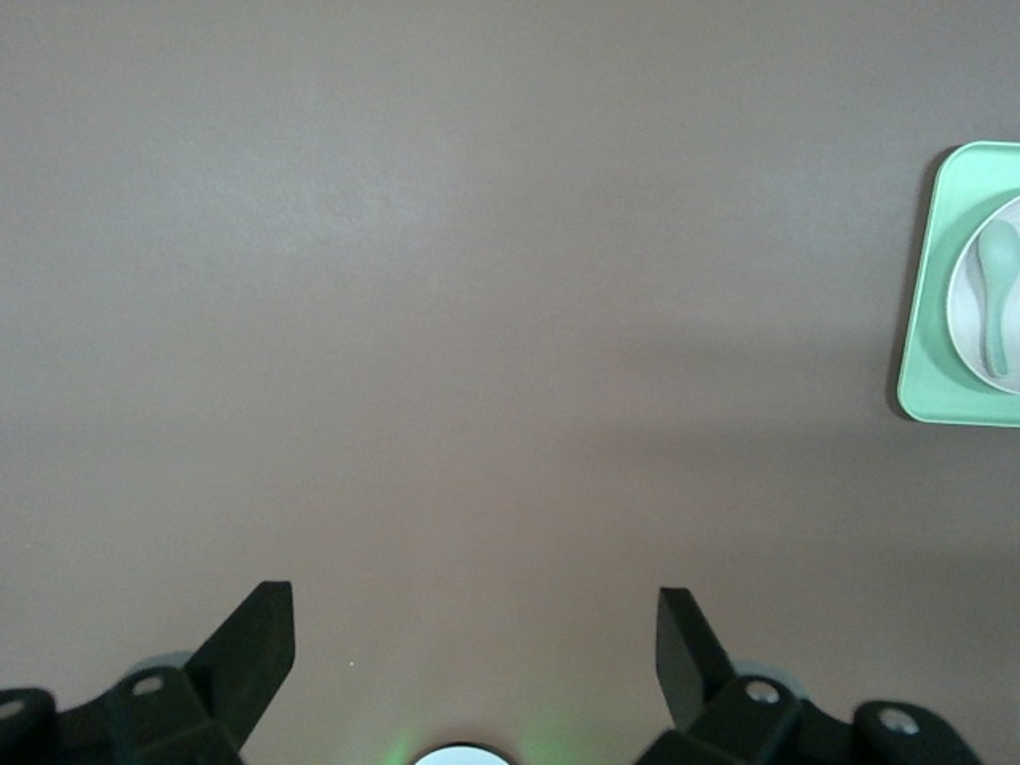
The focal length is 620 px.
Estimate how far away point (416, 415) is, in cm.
62.4
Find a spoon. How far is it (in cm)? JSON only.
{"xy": [996, 239], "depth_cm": 57.6}
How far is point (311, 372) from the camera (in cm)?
61.7
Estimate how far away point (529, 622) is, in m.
0.667
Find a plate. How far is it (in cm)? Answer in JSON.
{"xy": [965, 302], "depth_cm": 58.9}
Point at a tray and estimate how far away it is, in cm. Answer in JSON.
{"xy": [979, 176], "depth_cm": 57.0}
